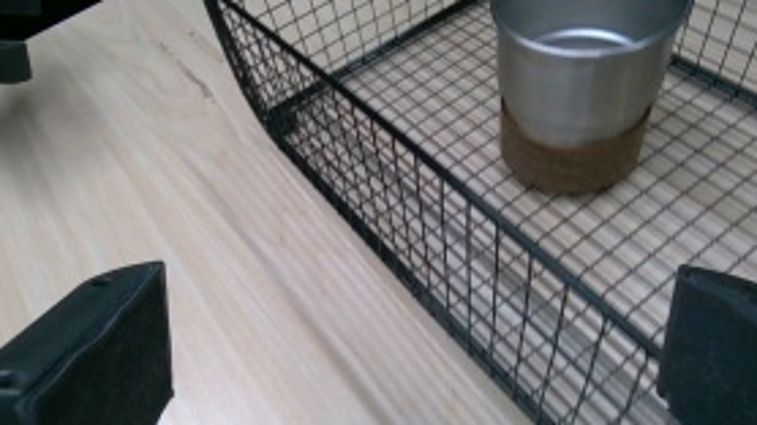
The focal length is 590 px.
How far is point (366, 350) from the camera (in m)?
0.267
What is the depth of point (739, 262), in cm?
25.5
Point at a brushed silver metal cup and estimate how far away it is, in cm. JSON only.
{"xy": [589, 61], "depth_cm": 22.2}
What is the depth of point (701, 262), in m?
0.259
